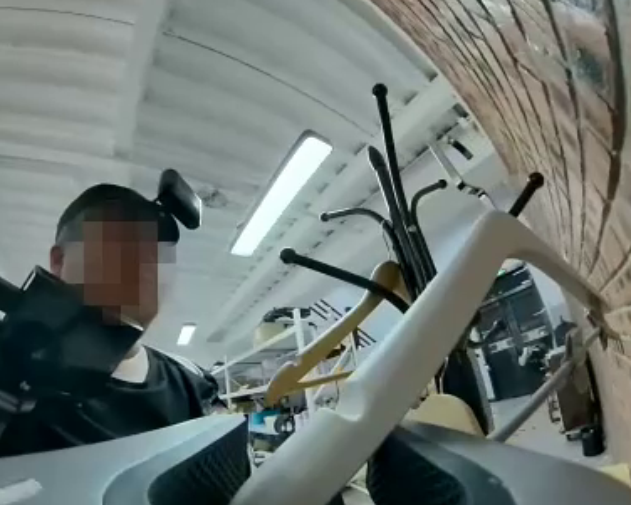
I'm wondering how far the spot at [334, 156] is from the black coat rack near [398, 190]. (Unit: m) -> Best guess: 1.712 meters.
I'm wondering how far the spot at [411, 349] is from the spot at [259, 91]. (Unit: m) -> Best guess: 1.733 meters.
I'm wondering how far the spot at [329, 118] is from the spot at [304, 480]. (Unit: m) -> Best guess: 1.906 meters.
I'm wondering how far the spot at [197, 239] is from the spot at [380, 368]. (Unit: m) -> Best guess: 2.714 meters.
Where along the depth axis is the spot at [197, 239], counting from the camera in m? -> The camera is 2.487 meters from the spot at [197, 239].
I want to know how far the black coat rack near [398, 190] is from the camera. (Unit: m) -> About 0.397 meters from the camera.
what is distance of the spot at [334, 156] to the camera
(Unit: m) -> The camera is 1.979 meters from the spot at [334, 156].
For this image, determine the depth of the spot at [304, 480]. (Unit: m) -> About 0.061 meters.
